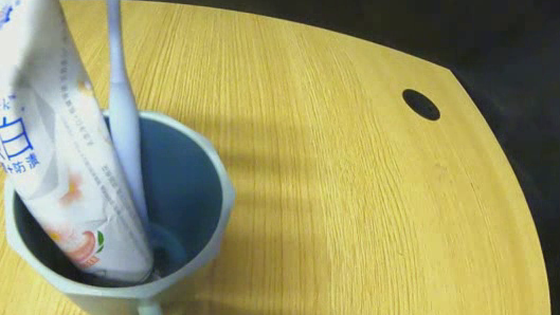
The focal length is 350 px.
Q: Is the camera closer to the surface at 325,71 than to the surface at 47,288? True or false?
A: False.
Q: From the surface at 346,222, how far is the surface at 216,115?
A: 14.0 centimeters.
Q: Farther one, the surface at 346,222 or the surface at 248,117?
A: The surface at 248,117.
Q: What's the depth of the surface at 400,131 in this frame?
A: 33.8 centimeters.
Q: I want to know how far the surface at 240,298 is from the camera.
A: 18.5 centimeters.
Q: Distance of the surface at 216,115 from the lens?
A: 27.8 centimeters.
